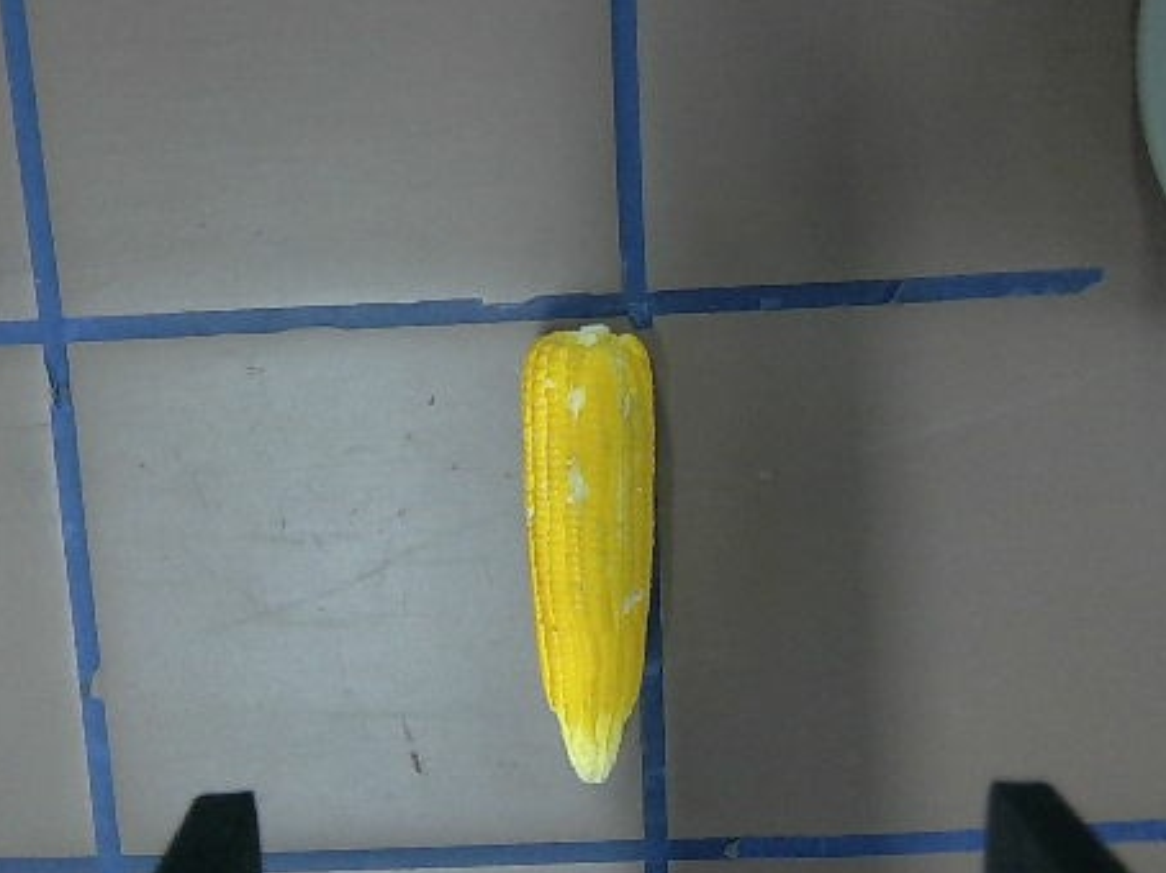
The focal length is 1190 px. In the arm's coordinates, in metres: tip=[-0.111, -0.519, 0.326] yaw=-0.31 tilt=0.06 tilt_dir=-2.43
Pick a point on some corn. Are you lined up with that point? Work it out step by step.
Corn: at (591, 417)
Spot straight below the gripper: (578, 430)
Gap right in the image ≈ 0.006 m
Gap up in the image ≈ 0.005 m
Image right, in the arm's axes = (cos(yaw), sin(yaw)) = (cos(-0.31), sin(-0.31)) = (0.952, -0.305)
Image up, in the arm's axes = (-sin(yaw), cos(yaw)) = (0.305, 0.952)
Move = gap right × image right + gap up × image up = 0.006 × (0.952, -0.305) + 0.005 × (0.305, 0.952) = (0.007, 0.003) m
New position = tip + move = (-0.111, -0.519) + (0.007, 0.003) = (-0.104, -0.516) m
Length of the move = √(0.007² + 0.003²) = 0.008 m
Lined up (within 0.02 m)? 0.008 < 0.02, so yes
